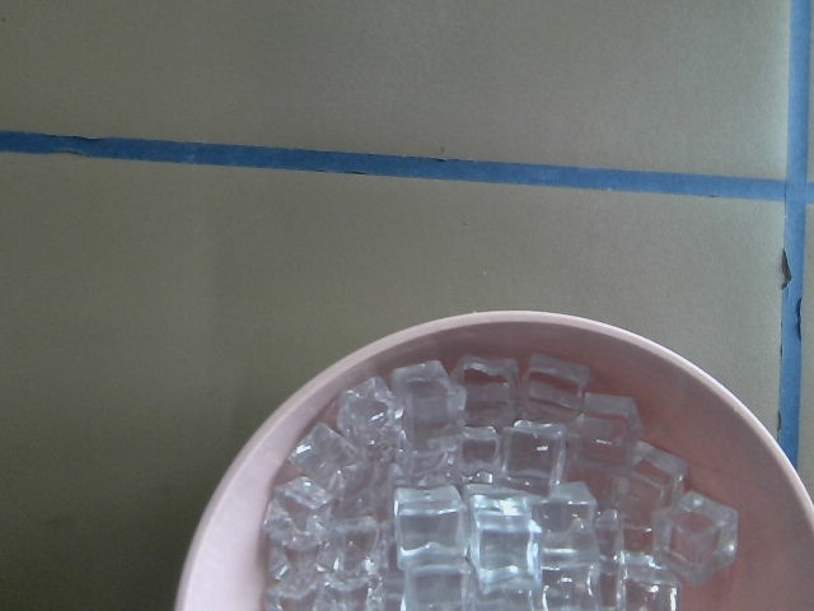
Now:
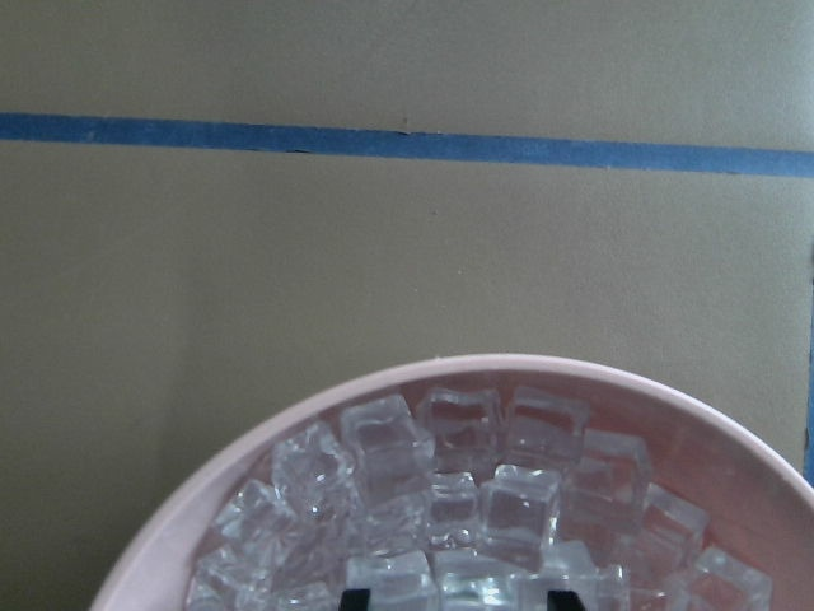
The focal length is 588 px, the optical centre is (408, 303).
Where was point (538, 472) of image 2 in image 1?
[548, 425]
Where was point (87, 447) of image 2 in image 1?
[175, 409]
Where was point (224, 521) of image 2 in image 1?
[297, 455]
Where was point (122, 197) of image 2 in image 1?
[214, 207]
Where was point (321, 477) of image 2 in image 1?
[376, 417]
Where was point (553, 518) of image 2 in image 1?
[560, 462]
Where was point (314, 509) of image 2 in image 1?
[372, 442]
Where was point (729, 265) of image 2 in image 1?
[710, 272]
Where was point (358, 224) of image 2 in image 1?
[402, 232]
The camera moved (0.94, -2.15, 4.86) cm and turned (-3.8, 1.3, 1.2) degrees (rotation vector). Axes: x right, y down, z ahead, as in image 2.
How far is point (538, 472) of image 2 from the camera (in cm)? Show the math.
Match in image 1: (548, 425)
Lens distortion: small
Corrected for the turn = (548, 425) rotated by (3.8, -1.3, -1.2) degrees = (535, 382)
Disparity in y = 382 - 472 = -90 px
Pixels from centre = 382 - 303 = 79 px
Depth = (focal length * move down - pixels from centre * move ahead) / disparity = (588 * (-2.15) - 79 * 4.86) / (-90) = (-1264.2 - 383.94) / (-90) = -1648.14 / (-90) = 18.3 cm
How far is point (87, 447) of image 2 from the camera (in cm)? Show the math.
Match in image 1: (175, 409)
Lens distortion: small
Corrected for the turn = (175, 409) rotated by (3.8, -1.3, -1.2) degrees = (164, 375)
Disparity in x = 164 - 87 = 77 px
Pixels from centre = 164 - 408 = -244 px
Depth = (focal length * move right - pixels from centre * move ahead) / disparity = (588 * 0.94 - (-244) * 4.86) / 77 = (552.72 - (-1185.84)) / 77 = 1738.56 / 77 = 22.6 cm
